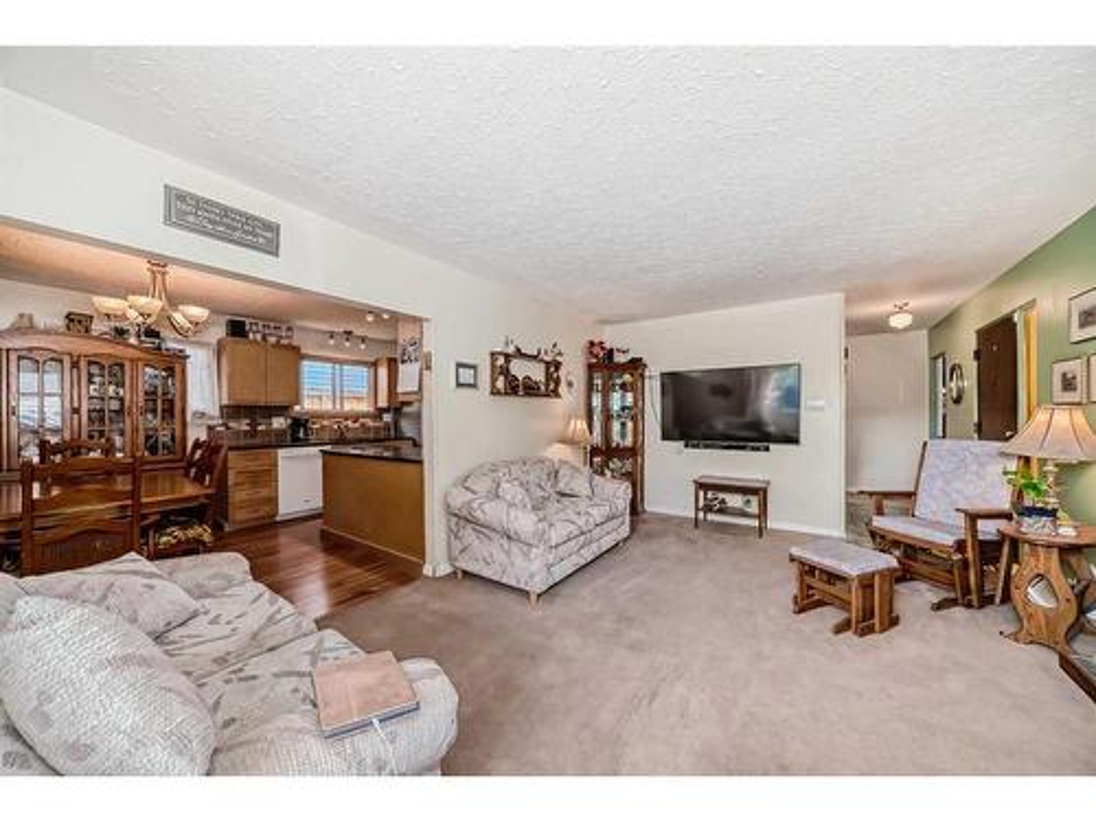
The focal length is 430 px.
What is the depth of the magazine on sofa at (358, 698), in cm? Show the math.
Endpoints: (315, 704), (409, 675)
Real size ~ 24.3 cm
Size in the image = sqrt((409 - 315)**2 + (704 - 675)**2) = 98 px
Distance = focal length * real size / size in the image = 430 * 24.3 / 98 = 106.6 cm
